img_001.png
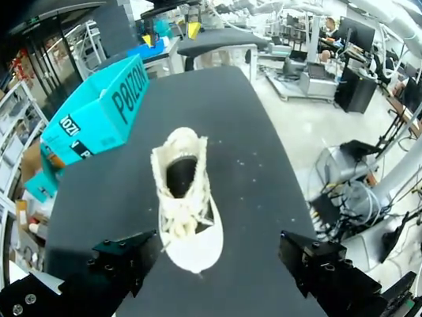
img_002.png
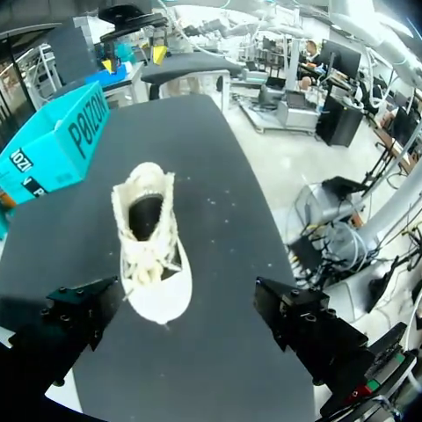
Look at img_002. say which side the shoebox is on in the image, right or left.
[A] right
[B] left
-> [B]
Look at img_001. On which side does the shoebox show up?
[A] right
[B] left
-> [B]
